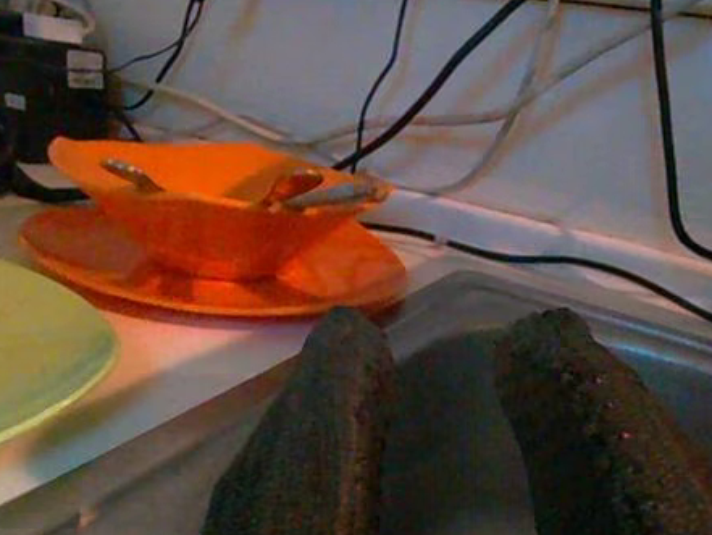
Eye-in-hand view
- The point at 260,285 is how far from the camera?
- About 37.7 cm
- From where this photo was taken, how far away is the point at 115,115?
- About 66.1 cm
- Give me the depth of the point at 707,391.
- About 36.1 cm
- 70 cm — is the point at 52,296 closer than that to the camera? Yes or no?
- Yes
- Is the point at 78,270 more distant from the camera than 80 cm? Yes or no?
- No
